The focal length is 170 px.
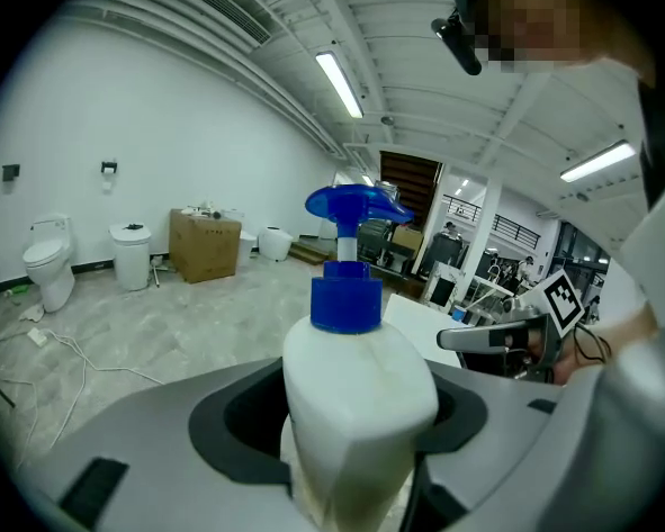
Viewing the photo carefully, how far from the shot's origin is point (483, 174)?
7.644ft

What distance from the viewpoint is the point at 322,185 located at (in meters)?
4.268

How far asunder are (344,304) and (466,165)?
3.860m

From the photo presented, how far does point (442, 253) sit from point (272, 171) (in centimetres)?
359.6

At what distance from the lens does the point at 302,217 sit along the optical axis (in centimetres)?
401.6

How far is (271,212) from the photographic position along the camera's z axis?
315.2 centimetres

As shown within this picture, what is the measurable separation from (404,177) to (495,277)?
9.754 feet

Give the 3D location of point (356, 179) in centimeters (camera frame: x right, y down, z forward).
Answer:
(82.6, -313.1, 574.0)

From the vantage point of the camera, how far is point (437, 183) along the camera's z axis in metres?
3.360

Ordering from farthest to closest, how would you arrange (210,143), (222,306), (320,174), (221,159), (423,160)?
(320,174), (423,160), (221,159), (210,143), (222,306)

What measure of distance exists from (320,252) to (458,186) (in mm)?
6305

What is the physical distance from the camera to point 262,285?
195.2cm

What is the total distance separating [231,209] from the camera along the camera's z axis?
2.423 meters

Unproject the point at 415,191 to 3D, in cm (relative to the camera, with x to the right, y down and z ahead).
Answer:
(207.8, -189.7, 384.3)

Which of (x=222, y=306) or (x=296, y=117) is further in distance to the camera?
(x=296, y=117)

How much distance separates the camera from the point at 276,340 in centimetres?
116.6

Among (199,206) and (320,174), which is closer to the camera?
(199,206)
